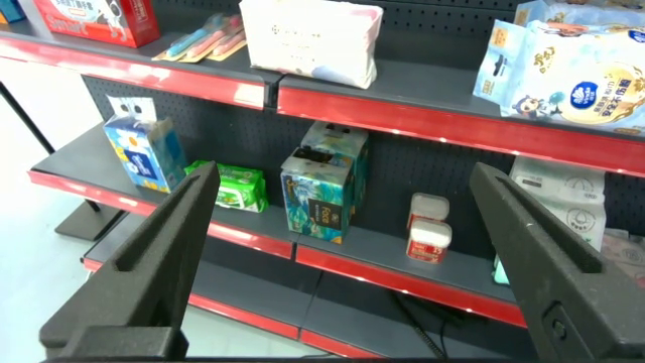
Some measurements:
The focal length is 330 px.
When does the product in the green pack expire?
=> Can't tell from the photo.
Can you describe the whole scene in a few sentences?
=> Dark shelves with red front edges hold assorted packaged goods, including cartons, soft packs and small containers with white lids. Two dark gripper fingers reach into view from the lower left and lower right. A pale floor is visible on the left.
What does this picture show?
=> It shows a gripper in front of dark, red-edged store shelves stocked with various packaged products.
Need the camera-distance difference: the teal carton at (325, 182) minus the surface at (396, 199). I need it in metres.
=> -0.188 meters.
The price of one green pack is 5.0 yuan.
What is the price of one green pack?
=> One green pack costs 5.0 yuan.
